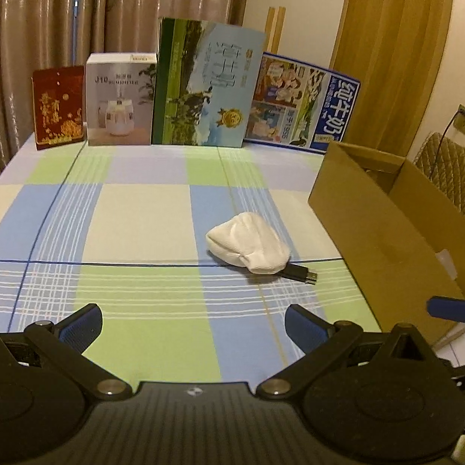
> Measure the width of the cloth located at (243, 241) from the image. Measure in cm. Round it. Tell me briefly.
9 cm or so.
